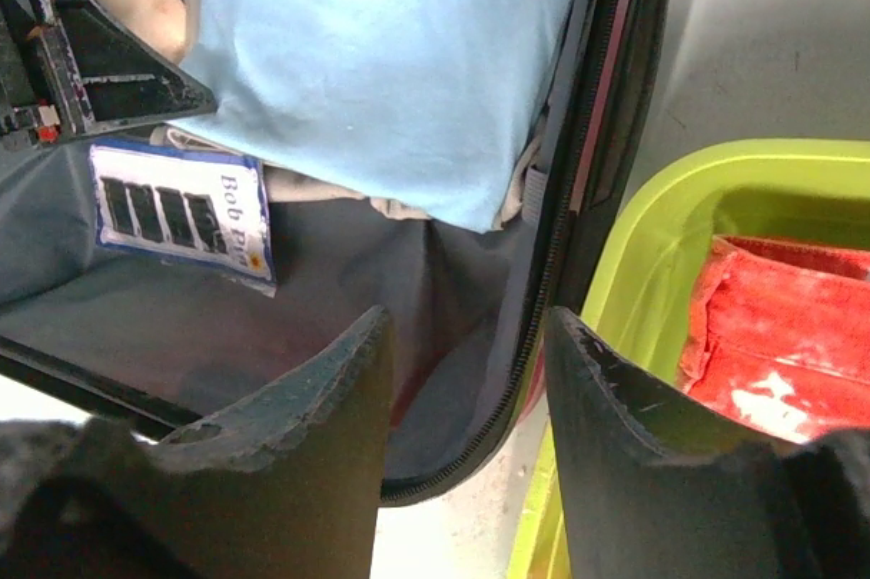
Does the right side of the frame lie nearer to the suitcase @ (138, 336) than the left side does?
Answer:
No
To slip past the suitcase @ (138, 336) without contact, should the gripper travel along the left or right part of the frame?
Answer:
Right
